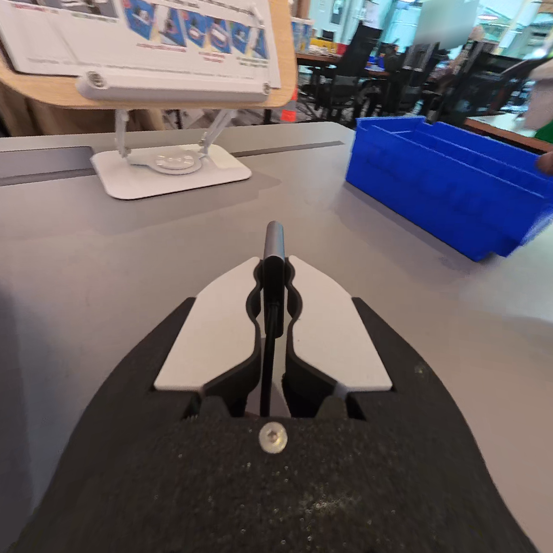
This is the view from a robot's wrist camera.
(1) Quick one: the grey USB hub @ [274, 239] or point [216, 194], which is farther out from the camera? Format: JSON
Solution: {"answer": "point [216, 194]"}
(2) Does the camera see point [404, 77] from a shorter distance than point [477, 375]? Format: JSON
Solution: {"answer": false}
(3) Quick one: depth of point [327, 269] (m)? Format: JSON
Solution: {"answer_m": 0.277}
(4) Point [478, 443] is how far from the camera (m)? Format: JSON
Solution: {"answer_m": 0.171}
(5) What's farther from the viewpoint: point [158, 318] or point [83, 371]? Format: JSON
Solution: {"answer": "point [158, 318]"}
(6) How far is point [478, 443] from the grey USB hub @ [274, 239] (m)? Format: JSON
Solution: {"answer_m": 0.211}
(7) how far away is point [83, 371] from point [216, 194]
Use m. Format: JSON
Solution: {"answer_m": 0.278}
